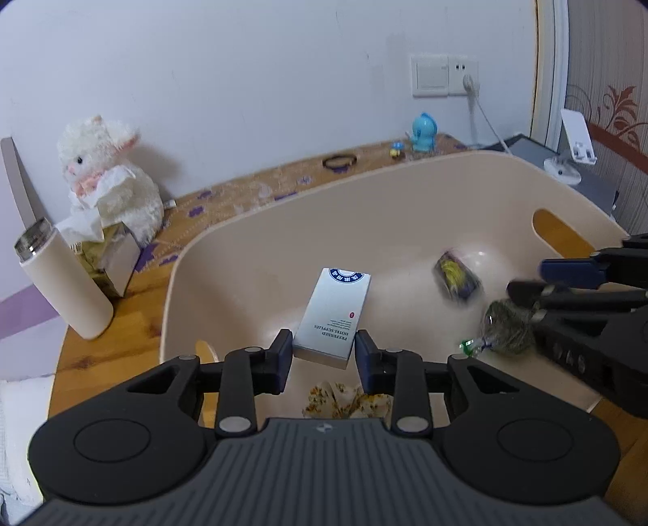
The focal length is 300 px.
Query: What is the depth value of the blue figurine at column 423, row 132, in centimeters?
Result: It's 48.7 cm away.
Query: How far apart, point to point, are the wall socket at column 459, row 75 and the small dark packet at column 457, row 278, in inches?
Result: 19.9 in or so.
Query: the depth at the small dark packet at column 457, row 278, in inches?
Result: Looks like 9.9 in.
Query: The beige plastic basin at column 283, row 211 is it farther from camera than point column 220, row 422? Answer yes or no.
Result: Yes.
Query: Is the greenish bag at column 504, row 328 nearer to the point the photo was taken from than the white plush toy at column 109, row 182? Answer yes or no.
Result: Yes.
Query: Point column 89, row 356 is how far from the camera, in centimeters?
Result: It's roughly 27.4 cm from the lens.
